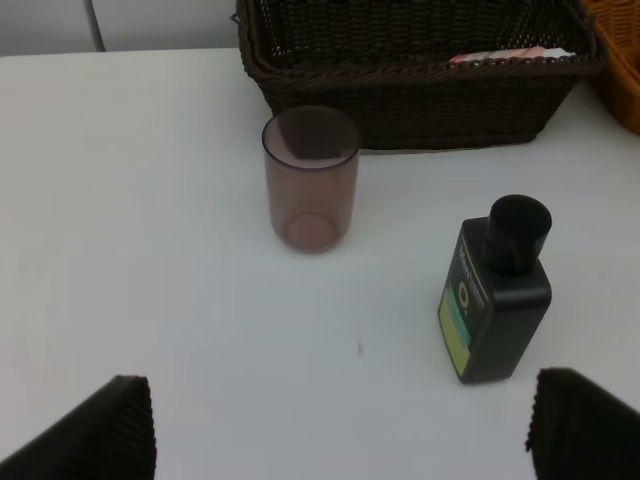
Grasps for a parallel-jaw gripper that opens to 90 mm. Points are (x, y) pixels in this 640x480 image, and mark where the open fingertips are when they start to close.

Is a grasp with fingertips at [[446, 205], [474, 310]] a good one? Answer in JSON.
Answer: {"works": false, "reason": "slips"}

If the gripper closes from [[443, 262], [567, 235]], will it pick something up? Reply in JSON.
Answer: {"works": true}

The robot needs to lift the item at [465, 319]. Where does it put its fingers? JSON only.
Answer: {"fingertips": [[452, 239], [560, 272]]}

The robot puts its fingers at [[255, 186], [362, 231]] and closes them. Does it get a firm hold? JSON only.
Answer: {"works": false, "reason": "slips"}

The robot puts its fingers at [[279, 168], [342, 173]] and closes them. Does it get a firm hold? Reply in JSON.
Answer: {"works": false, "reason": "too_narrow"}

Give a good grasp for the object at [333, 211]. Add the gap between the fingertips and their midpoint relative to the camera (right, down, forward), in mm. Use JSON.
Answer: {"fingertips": [[249, 168], [371, 172]], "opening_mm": 89, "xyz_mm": [-10, -53, 440]}

